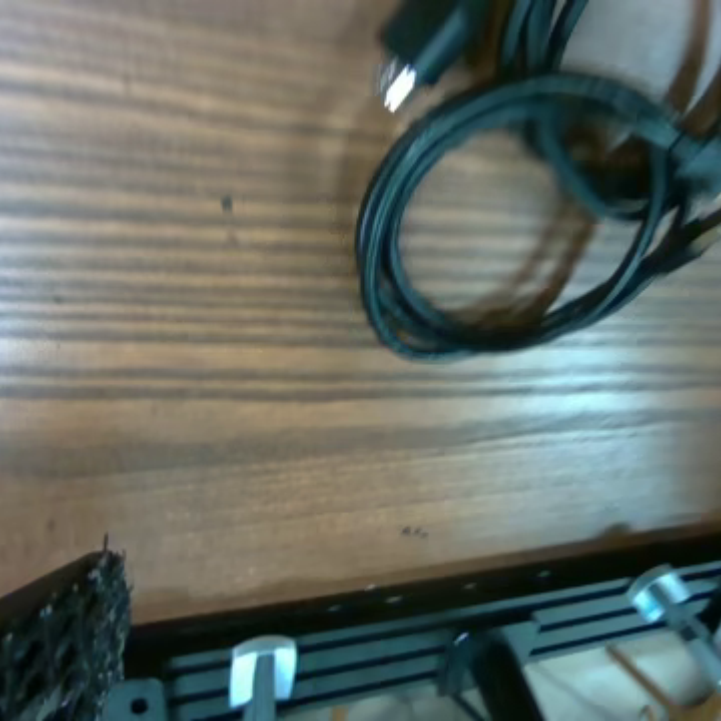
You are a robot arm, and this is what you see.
Q: Advance the TCP 100 mm along its approach direction: would it remain short of the plug located at (433, 29)?
A: yes
Q: From the end effector's own viewpoint, up or down to point at the plug located at (433, 29)?
A: up
